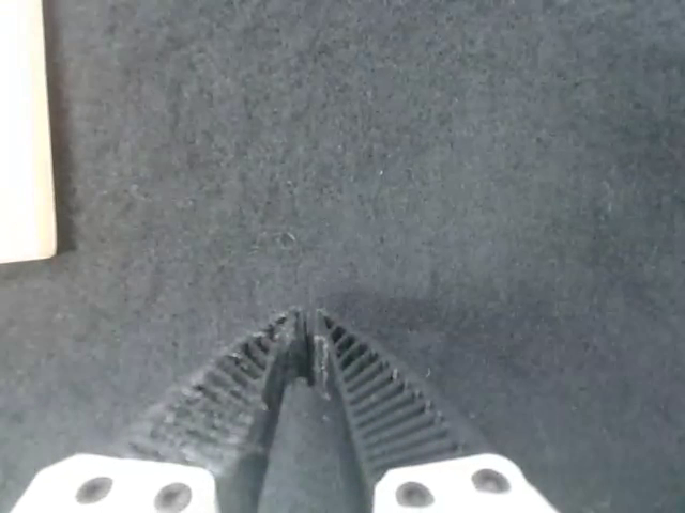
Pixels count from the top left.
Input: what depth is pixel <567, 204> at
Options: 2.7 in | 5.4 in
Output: 5.4 in
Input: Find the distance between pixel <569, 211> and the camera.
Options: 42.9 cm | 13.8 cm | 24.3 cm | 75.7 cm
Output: 13.8 cm
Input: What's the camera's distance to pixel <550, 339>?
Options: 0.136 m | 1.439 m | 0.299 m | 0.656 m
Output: 0.136 m
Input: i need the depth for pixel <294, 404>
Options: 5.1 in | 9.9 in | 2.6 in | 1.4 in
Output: 5.1 in
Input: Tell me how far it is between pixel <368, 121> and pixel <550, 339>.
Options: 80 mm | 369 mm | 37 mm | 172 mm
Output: 80 mm
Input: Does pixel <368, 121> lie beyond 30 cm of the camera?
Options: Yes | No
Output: No
